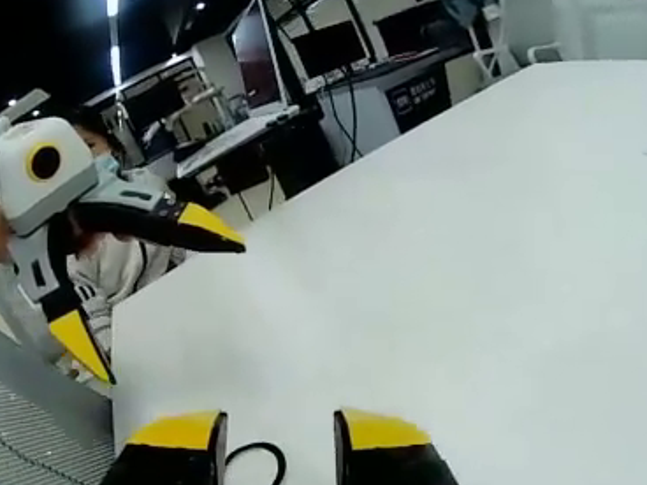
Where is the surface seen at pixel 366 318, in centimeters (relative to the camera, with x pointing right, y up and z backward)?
(3.3, -5.8, -27.8)

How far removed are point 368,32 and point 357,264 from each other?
403.0cm

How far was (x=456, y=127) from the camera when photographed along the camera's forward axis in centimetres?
60.6

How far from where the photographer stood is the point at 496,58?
2020 millimetres

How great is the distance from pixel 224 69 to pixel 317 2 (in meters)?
1.582

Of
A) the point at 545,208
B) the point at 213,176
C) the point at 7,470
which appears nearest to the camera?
the point at 7,470

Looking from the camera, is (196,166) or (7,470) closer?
(7,470)

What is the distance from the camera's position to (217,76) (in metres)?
4.523

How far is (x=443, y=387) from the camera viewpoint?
0.197m

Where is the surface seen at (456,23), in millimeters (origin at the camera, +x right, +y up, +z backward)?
(915, 1390, -2011)

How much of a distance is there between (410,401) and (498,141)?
1.371 ft

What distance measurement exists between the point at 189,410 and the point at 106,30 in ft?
14.816

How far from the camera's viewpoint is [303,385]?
0.239m

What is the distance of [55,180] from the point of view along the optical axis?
199 millimetres

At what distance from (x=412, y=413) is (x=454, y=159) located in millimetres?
384

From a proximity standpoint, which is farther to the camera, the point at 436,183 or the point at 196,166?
the point at 196,166

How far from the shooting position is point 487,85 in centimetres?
208.6

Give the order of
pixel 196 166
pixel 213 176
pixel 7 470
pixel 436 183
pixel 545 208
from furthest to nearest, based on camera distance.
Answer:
pixel 213 176
pixel 196 166
pixel 436 183
pixel 545 208
pixel 7 470

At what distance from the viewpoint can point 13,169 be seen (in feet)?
0.555

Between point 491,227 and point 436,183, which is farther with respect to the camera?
point 436,183

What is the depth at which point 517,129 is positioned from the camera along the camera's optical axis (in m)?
0.496

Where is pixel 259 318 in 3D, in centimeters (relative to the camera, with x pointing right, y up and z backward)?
(-5.7, -7.0, -32.9)

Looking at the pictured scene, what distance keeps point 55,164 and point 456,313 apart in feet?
0.951
